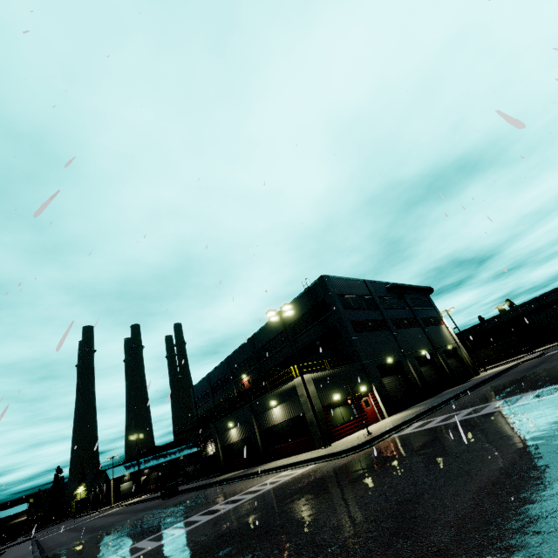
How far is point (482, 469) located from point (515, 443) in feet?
5.36

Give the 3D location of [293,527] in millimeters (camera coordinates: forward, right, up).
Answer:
(6500, 335, -5779)

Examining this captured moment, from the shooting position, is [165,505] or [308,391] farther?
[165,505]

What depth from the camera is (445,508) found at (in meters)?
4.66

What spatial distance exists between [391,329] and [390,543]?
30.8m

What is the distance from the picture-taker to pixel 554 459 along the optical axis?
16.4 feet

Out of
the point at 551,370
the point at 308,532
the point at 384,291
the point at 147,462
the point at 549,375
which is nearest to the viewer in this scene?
the point at 308,532

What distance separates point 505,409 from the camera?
11.0 meters

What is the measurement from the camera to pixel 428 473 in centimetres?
672

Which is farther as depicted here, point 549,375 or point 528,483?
point 549,375

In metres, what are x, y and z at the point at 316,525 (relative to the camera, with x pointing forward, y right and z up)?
(6.08, 0.81, -5.37)

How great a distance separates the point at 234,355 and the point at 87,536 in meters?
25.6

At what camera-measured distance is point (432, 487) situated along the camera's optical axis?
576 centimetres

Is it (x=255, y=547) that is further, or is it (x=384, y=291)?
(x=384, y=291)

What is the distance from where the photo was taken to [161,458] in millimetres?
78812

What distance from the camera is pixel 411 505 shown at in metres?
5.30

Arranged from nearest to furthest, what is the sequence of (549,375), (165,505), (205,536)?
1. (205,536)
2. (549,375)
3. (165,505)

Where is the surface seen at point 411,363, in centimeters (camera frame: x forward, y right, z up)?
(3106, 1480, -937)

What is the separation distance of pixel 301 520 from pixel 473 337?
272 feet

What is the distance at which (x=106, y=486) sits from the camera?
71.7 metres

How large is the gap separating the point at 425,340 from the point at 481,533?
3710 centimetres

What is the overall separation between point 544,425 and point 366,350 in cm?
2116

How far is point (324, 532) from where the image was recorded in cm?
554
